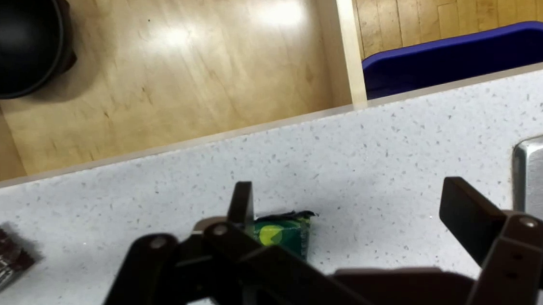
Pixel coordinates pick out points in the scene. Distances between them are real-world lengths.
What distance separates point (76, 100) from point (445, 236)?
14.51 inches

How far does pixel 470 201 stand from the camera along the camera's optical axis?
133 mm

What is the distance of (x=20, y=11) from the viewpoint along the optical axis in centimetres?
34.0

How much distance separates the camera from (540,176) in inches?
9.12

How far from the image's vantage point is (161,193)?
0.235 m

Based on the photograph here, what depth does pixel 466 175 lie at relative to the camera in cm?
23.6

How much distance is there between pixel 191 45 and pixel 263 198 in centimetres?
20.3

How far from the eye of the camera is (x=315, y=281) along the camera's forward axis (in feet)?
0.269

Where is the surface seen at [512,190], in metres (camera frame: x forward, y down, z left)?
(0.239, 0.026, -0.167)

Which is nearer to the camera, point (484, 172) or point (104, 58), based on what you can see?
point (484, 172)

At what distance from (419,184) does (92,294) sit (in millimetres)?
240

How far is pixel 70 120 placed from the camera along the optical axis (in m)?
0.377

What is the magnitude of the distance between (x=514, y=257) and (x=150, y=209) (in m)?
0.208

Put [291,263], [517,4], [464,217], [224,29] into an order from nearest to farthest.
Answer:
[291,263], [464,217], [224,29], [517,4]

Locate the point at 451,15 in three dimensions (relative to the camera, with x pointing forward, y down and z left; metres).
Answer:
(1.026, -0.407, -0.532)

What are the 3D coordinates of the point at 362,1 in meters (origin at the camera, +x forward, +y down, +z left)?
(1.012, -0.439, -0.264)

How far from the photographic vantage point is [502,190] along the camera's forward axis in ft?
0.782

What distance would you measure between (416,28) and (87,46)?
0.946 m

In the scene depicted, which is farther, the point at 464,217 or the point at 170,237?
the point at 464,217

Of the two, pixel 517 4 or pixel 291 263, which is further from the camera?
pixel 517 4

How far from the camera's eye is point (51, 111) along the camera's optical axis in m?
0.375

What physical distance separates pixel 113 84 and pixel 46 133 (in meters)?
0.092

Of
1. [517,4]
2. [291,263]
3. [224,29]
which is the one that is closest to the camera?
[291,263]
